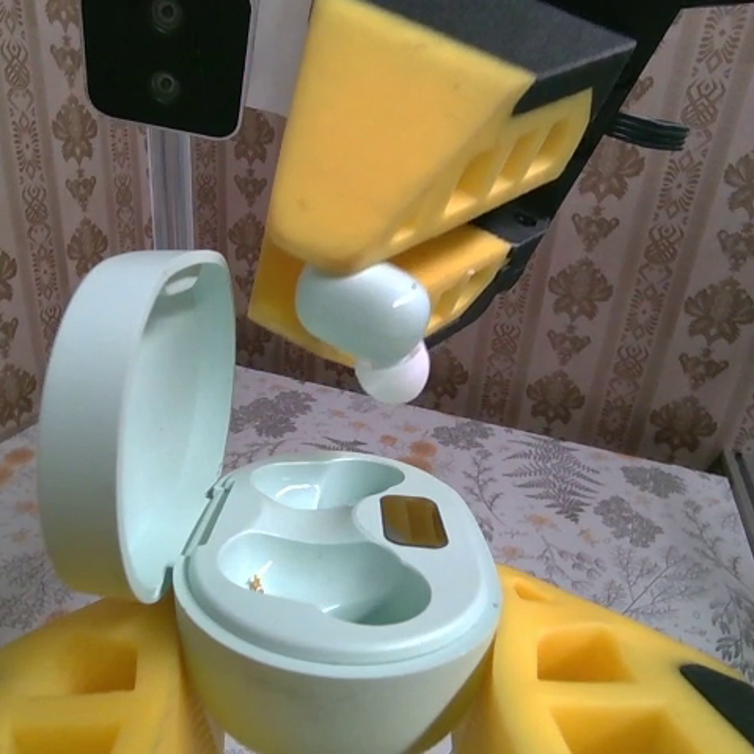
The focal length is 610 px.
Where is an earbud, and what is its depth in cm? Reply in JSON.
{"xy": [371, 313], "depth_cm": 8.9}
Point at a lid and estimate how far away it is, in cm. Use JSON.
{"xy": [109, 517], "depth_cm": 5.6}
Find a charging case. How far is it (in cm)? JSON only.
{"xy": [333, 577], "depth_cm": 7.7}
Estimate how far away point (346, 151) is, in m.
0.086
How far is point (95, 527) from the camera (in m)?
0.057
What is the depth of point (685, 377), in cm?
67.2
